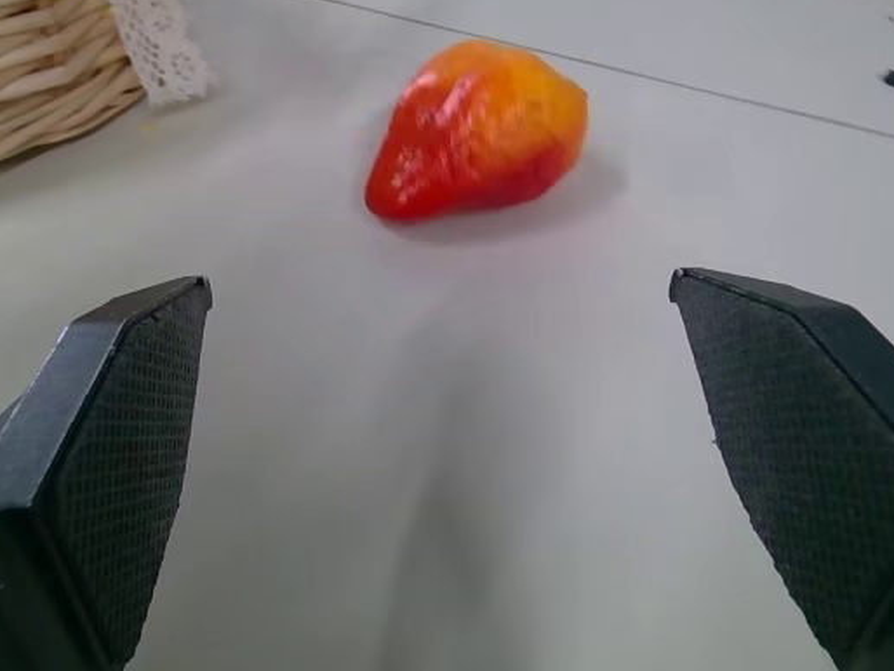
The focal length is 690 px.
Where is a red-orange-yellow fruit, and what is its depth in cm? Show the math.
Position in the image: (489, 126)
Edge pixels: (396, 111), (560, 175)
Span in the image = √((560 - 396)² + (175 - 111)²) = 176 px
Actual span ≈ 5.5 cm
Depth = focal length × actual span / span in the image = 690 × 5.5 / 176 = 21.6 cm
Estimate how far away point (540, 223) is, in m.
0.216
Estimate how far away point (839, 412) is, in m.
0.067
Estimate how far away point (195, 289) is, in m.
0.097
